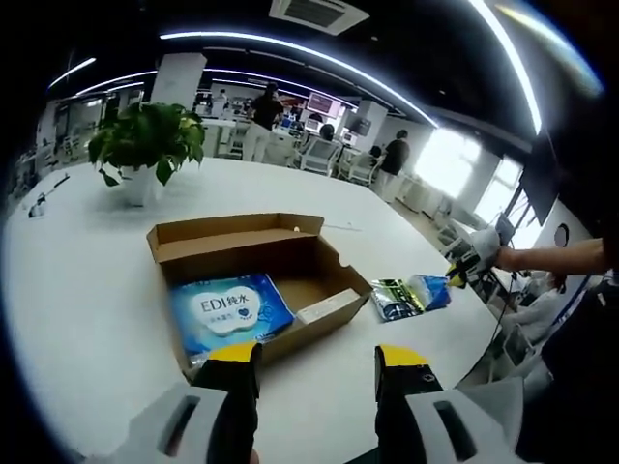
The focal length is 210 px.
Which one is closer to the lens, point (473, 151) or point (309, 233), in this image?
point (309, 233)

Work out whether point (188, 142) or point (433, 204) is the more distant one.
point (433, 204)

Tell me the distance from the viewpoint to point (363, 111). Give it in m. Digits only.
4.70

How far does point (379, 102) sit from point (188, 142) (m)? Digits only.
5.94

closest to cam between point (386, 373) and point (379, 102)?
point (386, 373)

